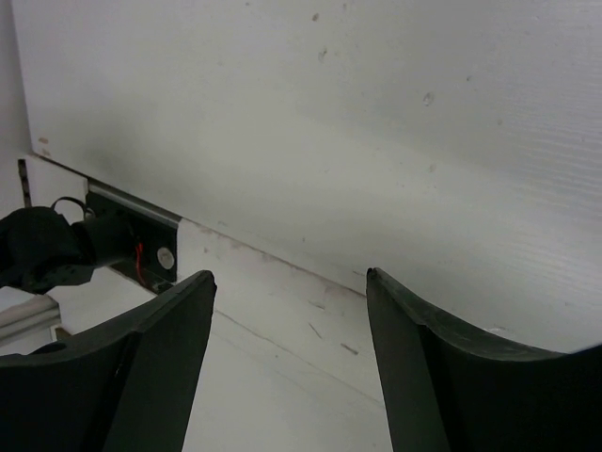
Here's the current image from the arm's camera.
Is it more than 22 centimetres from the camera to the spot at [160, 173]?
Yes
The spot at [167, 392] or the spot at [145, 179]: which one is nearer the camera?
spot at [167, 392]
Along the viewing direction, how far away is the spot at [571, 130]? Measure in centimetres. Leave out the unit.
20.7
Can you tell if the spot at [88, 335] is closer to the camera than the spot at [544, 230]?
Yes
